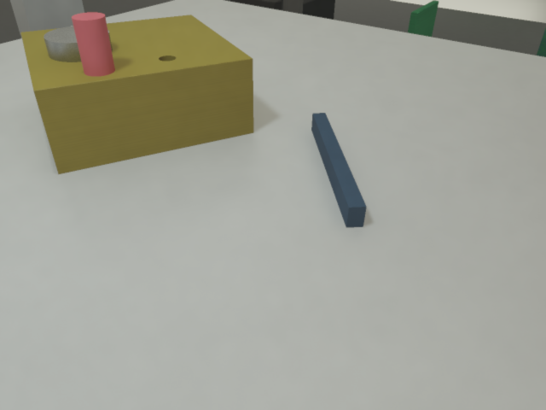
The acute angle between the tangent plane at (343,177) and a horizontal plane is 1 degree.
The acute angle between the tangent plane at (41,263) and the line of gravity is 90 degrees.
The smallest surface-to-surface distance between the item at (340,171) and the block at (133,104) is 0.05 m.
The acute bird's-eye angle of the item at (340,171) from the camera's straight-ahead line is 6 degrees.
